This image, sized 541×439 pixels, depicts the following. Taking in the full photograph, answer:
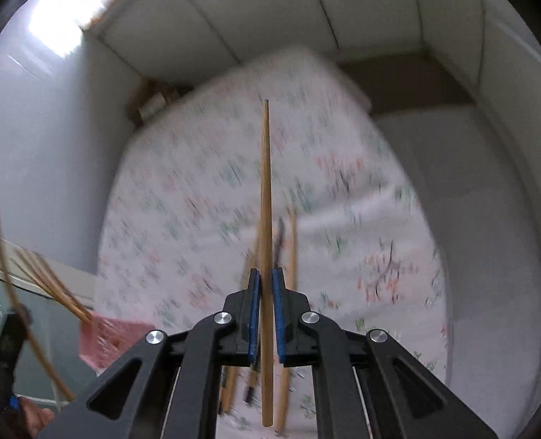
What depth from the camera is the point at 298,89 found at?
29.7 cm

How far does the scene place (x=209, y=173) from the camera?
0.313 meters

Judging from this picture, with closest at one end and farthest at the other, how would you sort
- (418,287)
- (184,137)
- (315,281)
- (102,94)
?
(418,287), (315,281), (184,137), (102,94)

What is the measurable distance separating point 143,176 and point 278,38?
70.4 cm

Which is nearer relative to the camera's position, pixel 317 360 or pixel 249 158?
pixel 317 360

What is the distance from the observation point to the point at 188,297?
24.8 cm

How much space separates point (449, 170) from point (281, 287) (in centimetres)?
59.7

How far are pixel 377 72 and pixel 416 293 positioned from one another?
85.8 centimetres

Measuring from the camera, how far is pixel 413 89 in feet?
1.787

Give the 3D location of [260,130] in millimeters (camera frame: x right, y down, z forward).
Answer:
(-14, -129, 298)

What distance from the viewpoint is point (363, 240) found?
7.24 inches

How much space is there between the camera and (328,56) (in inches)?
27.16

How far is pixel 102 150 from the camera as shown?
552mm

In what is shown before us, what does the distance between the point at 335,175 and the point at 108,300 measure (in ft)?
1.510

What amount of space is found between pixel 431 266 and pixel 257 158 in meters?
0.236

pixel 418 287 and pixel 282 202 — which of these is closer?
pixel 418 287

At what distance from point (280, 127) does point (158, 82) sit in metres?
0.670

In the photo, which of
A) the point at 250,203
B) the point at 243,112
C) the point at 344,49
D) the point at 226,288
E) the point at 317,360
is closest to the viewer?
the point at 317,360

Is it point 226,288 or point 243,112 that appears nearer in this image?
point 226,288

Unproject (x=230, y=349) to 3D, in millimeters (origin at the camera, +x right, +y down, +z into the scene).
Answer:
(-13, 44, 63)

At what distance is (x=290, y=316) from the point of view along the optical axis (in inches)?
3.16

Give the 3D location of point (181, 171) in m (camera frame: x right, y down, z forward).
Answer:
(-0.153, -0.084, 0.350)

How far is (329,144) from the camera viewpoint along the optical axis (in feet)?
0.779
